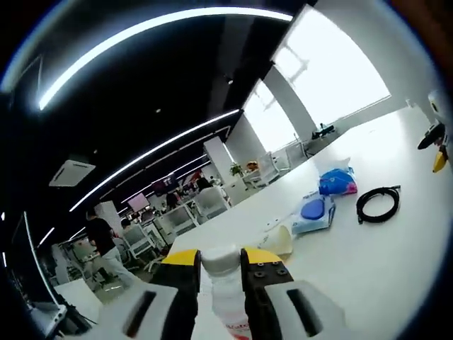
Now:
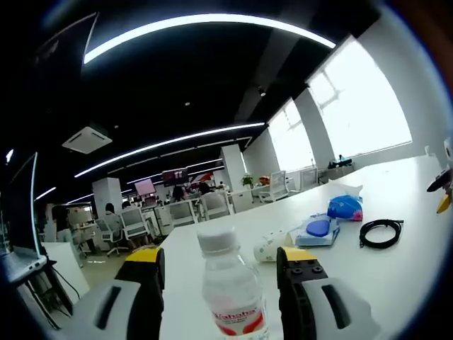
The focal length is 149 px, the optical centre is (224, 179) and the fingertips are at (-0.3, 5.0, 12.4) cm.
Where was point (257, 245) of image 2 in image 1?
[255, 242]
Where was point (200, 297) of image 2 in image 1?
[212, 313]
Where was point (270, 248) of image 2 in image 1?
[267, 244]
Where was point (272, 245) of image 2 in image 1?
[268, 241]
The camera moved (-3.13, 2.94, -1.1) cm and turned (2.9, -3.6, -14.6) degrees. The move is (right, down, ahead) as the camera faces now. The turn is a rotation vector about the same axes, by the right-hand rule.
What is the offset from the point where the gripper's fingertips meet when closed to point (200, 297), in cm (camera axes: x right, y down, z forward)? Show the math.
Match in image 1: (212, 313)
Lens distortion: too large to triangulate
Estimated depth ≈ 23.3 cm
Right of the camera ≈ -4.8 cm
Down from the camera ≈ 24.3 cm
From the fingertips = (right, down, depth) - fingertips = (-4.8, 24.3, 23.3) - (-0.3, 5.0, 12.4) = (-4.5, 19.3, 10.9) cm
Between the fingers? no
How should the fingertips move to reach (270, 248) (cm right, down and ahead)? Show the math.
Match in image 1: (267, 244)
Lens distortion: noticeable, but triangulation still works here
With the camera's turn undone = (267, 244) rotated by (-2.9, 3.6, 14.6) degrees = (259, 265)
Shift in y = 265 - 248 = 17 px
Pixels from centre = 265 - 179 = 86 px
Depth = (focal length * move down - pixels from centre * move ahead) / shift = (149 * 2.94 - 86 * (-1.1)) / 17 = (438.06 - (-94.6)) / 17 = 532.66 / 17 = 31.3 cm
Right of the camera ≈ 10.9 cm
Down from the camera ≈ 16.3 cm
From the fingertips = (right, down, depth) - fingertips = (10.9, 16.3, 31.3) - (-0.3, 5.0, 12.4) = (11.2, 11.3, 18.9) cm
Between the fingers? no
